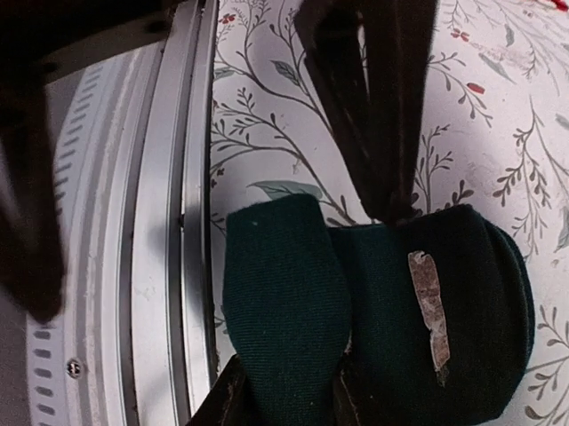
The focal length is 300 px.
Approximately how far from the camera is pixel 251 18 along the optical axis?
19.5cm

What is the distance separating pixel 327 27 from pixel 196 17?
187mm

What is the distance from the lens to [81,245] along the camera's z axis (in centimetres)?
14.2

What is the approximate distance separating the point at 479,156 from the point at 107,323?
198 millimetres

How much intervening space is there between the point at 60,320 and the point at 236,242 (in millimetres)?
126

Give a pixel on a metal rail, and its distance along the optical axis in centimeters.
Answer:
(170,223), 13.9 centimeters

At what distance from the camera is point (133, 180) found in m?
0.154

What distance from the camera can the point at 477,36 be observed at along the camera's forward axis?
157 millimetres

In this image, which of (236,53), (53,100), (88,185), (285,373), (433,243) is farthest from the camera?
(53,100)

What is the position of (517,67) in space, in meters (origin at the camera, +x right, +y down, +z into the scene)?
(0.152, -0.094, 0.142)

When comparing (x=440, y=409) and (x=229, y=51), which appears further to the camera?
(x=229, y=51)

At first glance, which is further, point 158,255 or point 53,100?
point 53,100

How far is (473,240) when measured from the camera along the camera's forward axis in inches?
3.72

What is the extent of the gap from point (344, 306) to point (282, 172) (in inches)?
2.99

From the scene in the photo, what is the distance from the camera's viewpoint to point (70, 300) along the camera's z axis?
13.0 cm

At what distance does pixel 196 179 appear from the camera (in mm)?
145

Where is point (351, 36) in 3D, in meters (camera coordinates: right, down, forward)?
(0.022, -0.058, 0.087)

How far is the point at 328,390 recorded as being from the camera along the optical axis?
7.2 centimetres
